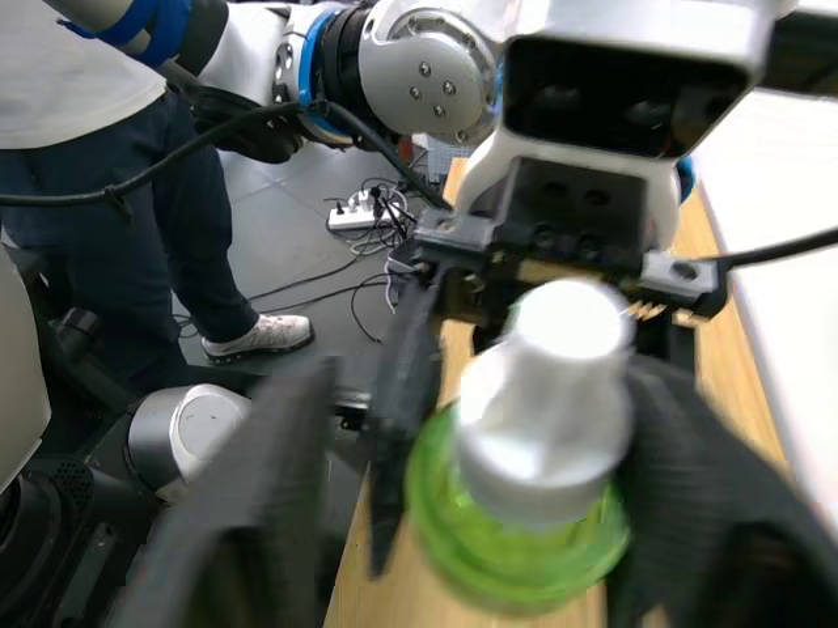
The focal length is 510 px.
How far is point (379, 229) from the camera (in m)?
1.447
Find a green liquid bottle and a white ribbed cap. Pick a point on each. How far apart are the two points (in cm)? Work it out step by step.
Green liquid bottle: at (519, 517), depth ≈ 7.9 cm
White ribbed cap: at (542, 438), depth ≈ 7.6 cm
Offset across the image ≈ 1.3 cm
Depth offset = 7.9 − 7.6 = 0.3 cm
Straight-line distance = √(offset across the image² + depth offset²) = √(1.3² + 0.3²) = 1.3 cm
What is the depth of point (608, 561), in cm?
8.2
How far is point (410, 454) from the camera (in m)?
0.095
